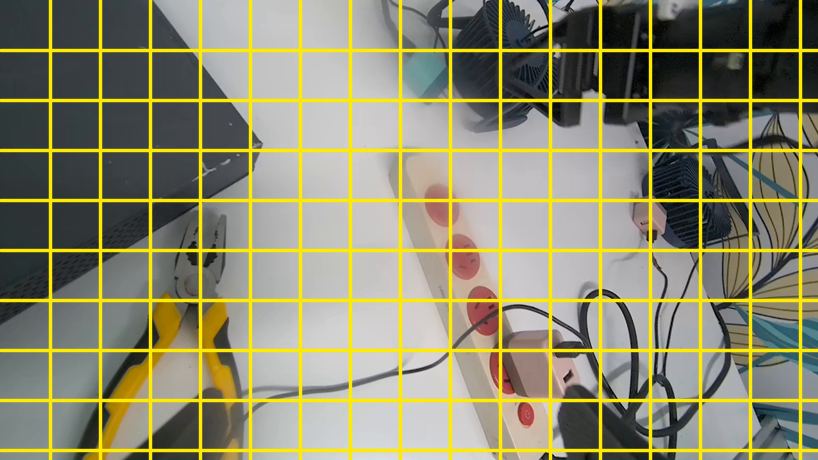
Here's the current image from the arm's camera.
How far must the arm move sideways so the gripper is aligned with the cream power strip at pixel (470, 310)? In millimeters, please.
Right by 65 mm
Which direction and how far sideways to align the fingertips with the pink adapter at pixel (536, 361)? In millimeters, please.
Right by 106 mm
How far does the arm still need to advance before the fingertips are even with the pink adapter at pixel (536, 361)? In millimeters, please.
115 mm
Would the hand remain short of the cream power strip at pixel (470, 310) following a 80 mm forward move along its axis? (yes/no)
Yes
